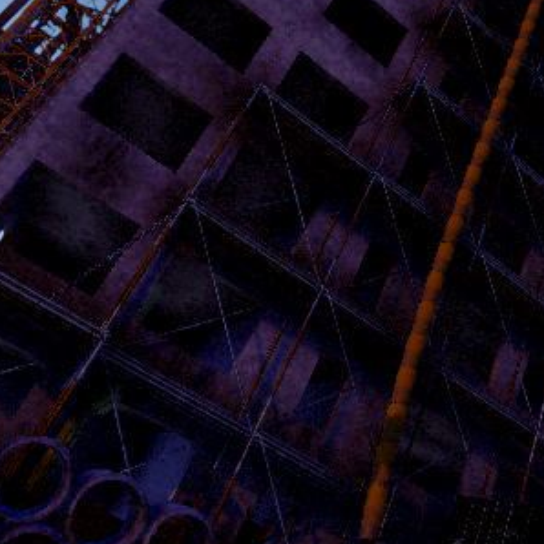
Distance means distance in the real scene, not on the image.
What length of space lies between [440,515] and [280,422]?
578 cm

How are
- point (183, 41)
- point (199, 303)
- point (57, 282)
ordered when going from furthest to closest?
point (199, 303)
point (183, 41)
point (57, 282)

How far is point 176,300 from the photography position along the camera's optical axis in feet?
67.8

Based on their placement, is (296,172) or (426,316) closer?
(426,316)

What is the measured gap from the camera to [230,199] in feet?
70.2

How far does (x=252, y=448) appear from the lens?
14961 mm

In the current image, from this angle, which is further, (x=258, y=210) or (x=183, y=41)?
(x=258, y=210)

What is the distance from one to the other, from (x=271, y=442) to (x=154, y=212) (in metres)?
6.55

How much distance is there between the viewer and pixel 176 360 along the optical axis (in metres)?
14.7

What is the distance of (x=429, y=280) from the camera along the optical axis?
15.6 meters

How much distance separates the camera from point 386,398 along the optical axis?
16.9m

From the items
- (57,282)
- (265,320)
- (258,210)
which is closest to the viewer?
(57,282)

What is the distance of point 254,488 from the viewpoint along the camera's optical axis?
1474cm

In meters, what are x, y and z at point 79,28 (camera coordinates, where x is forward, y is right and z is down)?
(29.67, -9.46, -12.06)

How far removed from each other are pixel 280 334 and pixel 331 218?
4.14 meters

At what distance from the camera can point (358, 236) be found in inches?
703

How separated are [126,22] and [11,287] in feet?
30.2

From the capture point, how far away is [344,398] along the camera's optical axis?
16334 millimetres

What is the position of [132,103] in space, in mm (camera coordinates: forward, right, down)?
(18953, -4401, -5369)

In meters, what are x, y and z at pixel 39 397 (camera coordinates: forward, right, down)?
(13.31, -5.12, 2.78)

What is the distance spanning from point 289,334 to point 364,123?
23.2 ft

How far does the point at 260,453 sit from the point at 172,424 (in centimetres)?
232

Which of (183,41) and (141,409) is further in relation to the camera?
(183,41)
